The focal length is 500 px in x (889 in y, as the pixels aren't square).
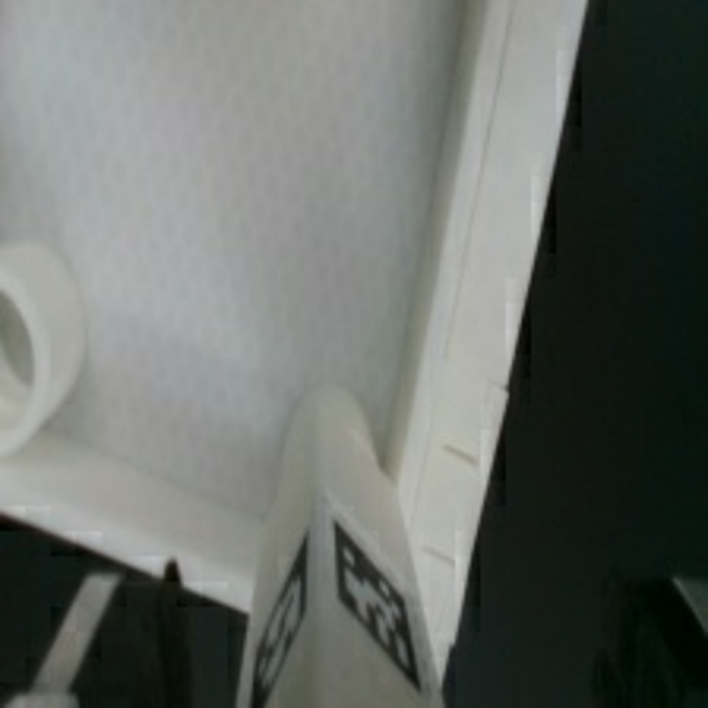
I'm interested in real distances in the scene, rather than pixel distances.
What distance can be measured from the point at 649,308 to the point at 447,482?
91 mm

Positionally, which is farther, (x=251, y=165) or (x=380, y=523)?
(x=251, y=165)

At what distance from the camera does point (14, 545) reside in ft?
0.59

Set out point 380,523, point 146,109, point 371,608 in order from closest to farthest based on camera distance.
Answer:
point 371,608 → point 380,523 → point 146,109

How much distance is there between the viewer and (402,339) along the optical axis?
0.580ft

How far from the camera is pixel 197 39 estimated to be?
159 mm

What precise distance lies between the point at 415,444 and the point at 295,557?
5.7 cm

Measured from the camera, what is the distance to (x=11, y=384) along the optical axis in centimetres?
16.2

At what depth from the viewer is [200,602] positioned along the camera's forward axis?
0.617ft

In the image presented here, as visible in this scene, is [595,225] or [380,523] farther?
[595,225]

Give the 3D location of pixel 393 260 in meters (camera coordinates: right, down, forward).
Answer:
(0.012, -0.017, 0.173)

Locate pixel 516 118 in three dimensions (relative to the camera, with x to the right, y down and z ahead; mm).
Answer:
(46, -38, 146)

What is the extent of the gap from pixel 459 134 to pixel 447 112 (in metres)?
0.02

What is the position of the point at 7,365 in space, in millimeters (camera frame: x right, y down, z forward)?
(-115, 3, 164)

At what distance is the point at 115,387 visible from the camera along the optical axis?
0.560ft

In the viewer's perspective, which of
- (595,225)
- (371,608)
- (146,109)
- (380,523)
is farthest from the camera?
(595,225)

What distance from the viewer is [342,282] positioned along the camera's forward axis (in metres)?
0.17

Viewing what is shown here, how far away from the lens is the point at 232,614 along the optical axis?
19.0cm

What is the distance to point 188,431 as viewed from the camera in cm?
17.5

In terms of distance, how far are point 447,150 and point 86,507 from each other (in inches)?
5.04

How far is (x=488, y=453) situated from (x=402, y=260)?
0.05 metres

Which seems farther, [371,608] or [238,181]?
[238,181]
